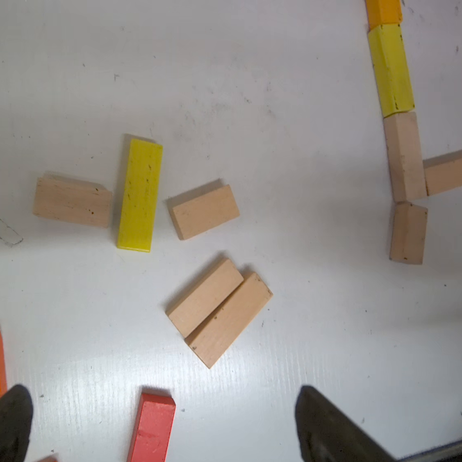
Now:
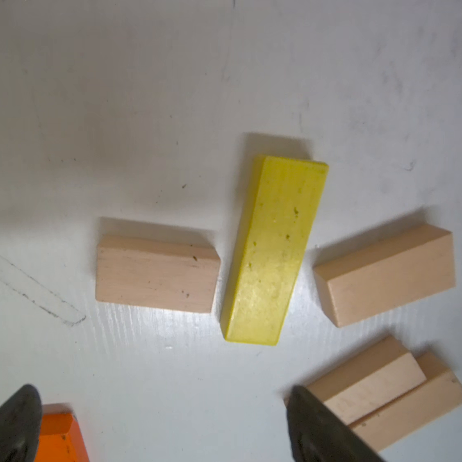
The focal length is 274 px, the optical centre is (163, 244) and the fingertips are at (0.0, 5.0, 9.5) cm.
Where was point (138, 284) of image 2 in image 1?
[62, 203]
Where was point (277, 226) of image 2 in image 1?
[141, 174]
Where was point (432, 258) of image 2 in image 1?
[223, 197]
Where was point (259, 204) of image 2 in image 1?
[130, 161]
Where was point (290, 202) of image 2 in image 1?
[146, 162]
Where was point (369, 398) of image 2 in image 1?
[214, 294]
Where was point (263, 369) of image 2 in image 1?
[147, 284]
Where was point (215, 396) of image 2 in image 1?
[114, 308]
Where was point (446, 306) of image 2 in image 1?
[248, 239]
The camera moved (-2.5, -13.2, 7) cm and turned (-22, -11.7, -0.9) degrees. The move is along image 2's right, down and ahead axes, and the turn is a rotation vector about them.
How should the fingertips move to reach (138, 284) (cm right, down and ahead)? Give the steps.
In image 1: (62, 203)
Lens distortion: small
With the camera's turn undone = (62, 203) rotated by (22, 11.7, 0.9) degrees = (114, 87)
Disparity in y = 87 - 284 = -197 px
Pixels from centre = 87 - 244 = -157 px
Depth = (focal length * move down - pixels from centre * move ahead) / disparity = (274 * (-13.2) - (-157) * 7) / (-197) = (-3616.8 - (-1099)) / (-197) = -2517.8 / (-197) = 12.8 cm
Right of the camera ≈ -1.1 cm
Down from the camera ≈ 1.7 cm
Offset = (right, down, depth) - fingertips = (-1.1, 1.7, 12.8) - (0.0, 5.0, 9.5) = (-1.1, -3.3, 3.3) cm
If I closed now, would that point be between the fingertips? no
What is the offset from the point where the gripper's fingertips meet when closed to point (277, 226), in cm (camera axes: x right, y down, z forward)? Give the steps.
In image 1: (141, 174)
Lens distortion: small
With the camera's turn undone = (141, 174) rotated by (22, 11.7, 0.9) degrees = (201, 41)
Disparity in y = 41 - 226 = -185 px
Pixels from centre = 41 - 244 = -203 px
Depth = (focal length * move down - pixels from centre * move ahead) / disparity = (274 * (-13.2) - (-203) * 7) / (-185) = (-3616.8 - (-1421)) / (-185) = -2195.8 / (-185) = 11.9 cm
Right of the camera = (x - centre x) * depth / focal length = (277 - 163) * 11.9 / 274 = 5.0 cm
Down from the camera = (y - centre y) * depth / focal length = (226 - 244) * 11.9 / 274 = -0.8 cm
Offset = (right, down, depth) - fingertips = (5.0, -0.8, 11.9) - (0.0, 5.0, 9.5) = (5.0, -5.8, 2.4) cm
If I closed now, would that point be between the fingertips? no
